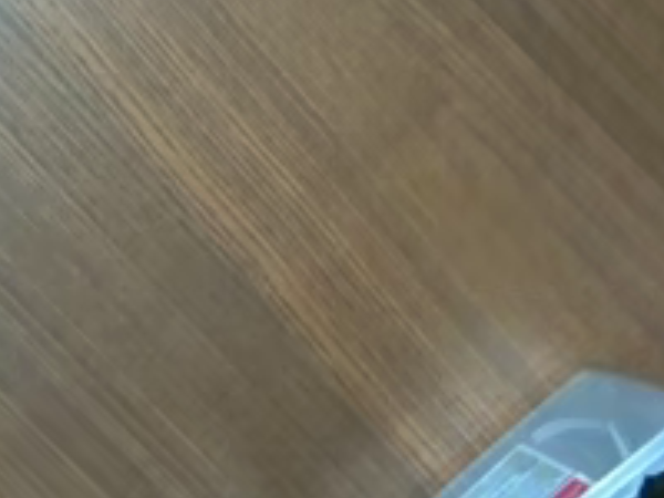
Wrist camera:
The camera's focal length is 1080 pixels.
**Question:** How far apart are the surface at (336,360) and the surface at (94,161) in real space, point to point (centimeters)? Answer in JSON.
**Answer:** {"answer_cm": 11.6}

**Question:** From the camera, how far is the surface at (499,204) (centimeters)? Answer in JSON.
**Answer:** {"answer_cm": 42.4}

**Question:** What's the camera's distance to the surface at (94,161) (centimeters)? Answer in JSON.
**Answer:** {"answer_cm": 38.8}

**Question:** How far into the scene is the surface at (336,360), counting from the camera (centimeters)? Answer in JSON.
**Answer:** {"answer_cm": 41.4}

